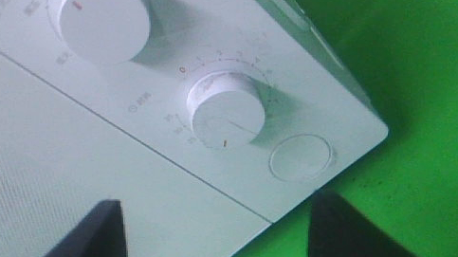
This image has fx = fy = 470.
[request] Distance of the round button at pixel (302, 156) from the lens?
[reply] That's 0.266 metres.
[request] Could you work out how far sideways the hand must move to line up with the round button at pixel (302, 156)?
[reply] For the round button at pixel (302, 156): 0.056 metres right.
